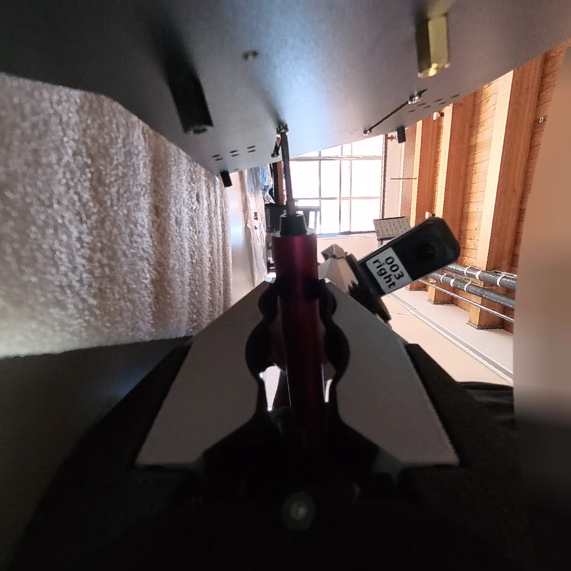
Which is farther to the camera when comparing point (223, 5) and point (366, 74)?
point (366, 74)

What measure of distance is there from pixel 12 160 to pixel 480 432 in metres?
0.105

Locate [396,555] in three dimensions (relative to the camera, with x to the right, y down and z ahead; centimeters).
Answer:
(1.7, 4.1, 4.2)

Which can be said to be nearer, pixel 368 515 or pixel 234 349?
pixel 368 515

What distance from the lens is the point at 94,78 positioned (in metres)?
0.066

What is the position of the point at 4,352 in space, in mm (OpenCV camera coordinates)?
(-46, 12, 54)

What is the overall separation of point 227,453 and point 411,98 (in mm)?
159

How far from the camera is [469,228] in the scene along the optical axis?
14.681 feet

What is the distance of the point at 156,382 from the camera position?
81mm

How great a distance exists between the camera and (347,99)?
123 millimetres

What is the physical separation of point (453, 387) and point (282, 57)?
0.294 ft

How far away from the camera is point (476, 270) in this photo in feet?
11.222

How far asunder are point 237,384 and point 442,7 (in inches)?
3.83

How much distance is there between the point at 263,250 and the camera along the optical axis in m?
0.635

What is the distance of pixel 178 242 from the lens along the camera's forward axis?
0.451 feet

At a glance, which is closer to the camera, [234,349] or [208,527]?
[208,527]

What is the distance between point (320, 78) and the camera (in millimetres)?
94
